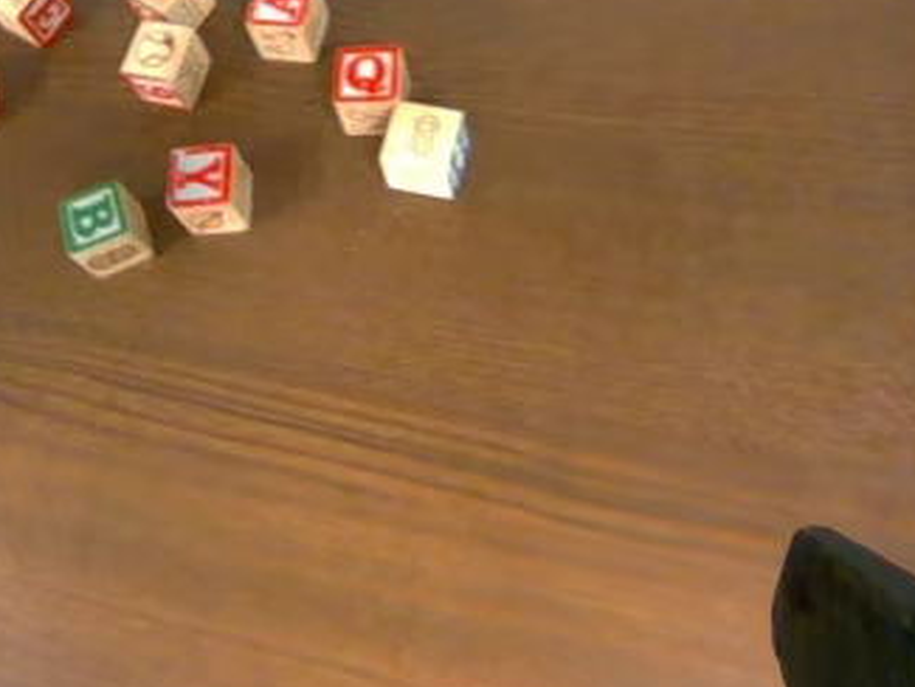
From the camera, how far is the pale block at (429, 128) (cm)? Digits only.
40.7
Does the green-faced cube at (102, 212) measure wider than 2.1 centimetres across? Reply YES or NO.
YES
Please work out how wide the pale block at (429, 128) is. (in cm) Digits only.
3.8
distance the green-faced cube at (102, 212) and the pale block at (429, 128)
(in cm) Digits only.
15.5
